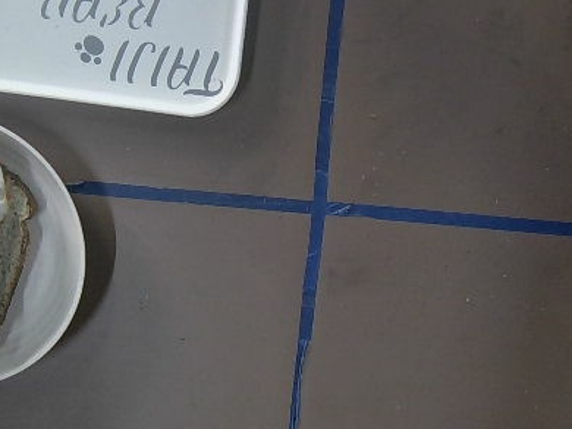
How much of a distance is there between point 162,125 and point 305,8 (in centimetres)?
13.1

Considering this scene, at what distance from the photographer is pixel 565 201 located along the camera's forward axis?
49.9 cm

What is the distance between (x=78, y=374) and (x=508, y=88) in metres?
0.383

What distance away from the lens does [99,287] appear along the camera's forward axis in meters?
0.513

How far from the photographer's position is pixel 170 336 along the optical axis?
51.5cm

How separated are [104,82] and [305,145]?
151 millimetres

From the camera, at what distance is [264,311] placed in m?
0.511

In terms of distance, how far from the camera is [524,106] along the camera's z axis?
49.3 cm

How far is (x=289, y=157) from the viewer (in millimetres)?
500

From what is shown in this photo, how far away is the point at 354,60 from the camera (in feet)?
1.616

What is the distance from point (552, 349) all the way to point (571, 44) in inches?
8.72

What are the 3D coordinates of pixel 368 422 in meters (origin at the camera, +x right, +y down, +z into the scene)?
(0.064, 0.161, 0.518)

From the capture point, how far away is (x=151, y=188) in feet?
1.654

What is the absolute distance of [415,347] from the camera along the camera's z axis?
1.679 ft

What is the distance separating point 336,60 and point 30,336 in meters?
0.304

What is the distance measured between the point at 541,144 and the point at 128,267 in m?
0.315

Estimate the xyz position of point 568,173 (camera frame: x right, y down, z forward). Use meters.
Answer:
(0.204, -0.029, 0.497)

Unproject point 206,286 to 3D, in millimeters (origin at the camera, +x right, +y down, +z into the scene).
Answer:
(-60, 54, 510)
